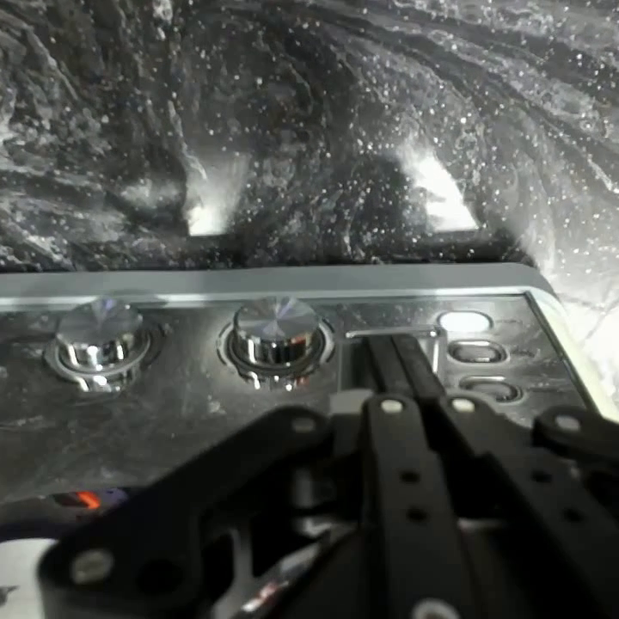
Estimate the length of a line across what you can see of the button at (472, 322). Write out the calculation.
Real span: about 1.7 cm
Edge pixels: (438, 322), (492, 322)
Span in the image = 492 - 438 = 54 px
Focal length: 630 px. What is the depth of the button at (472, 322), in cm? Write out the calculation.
Distance = focal length * real span / span in the image = 630 * 1.7 / 54 = 19.8 cm
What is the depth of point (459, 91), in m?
0.219
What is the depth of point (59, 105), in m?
0.222
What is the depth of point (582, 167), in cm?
23.3
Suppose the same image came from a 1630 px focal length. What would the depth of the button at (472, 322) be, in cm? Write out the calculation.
Distance = focal length * real span / span in the image = 1630 * 1.7 / 54 = 51.3 cm
